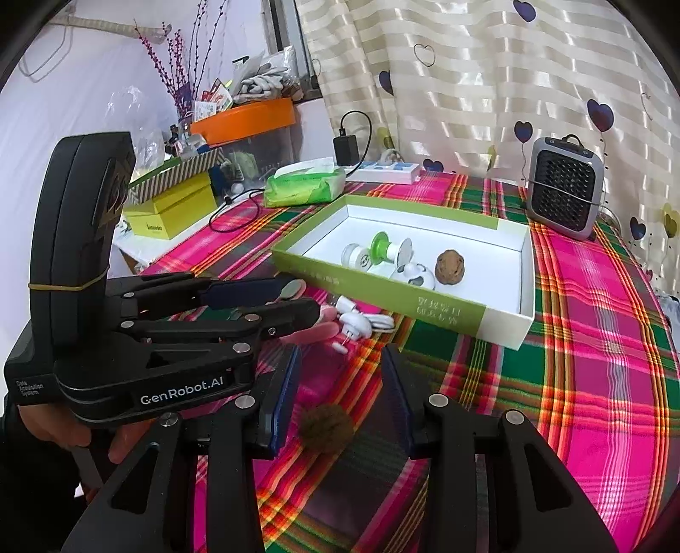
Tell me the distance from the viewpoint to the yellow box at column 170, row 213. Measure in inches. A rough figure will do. That's 17 in.
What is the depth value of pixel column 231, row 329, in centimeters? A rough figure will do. Roughly 11 cm from the viewpoint.
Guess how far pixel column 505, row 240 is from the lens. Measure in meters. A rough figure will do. Somewhere near 0.25 m.
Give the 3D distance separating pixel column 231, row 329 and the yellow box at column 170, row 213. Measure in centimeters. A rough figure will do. I'd say 46 cm.
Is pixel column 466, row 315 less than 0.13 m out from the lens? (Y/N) N
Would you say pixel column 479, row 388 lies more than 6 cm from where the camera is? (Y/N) Y
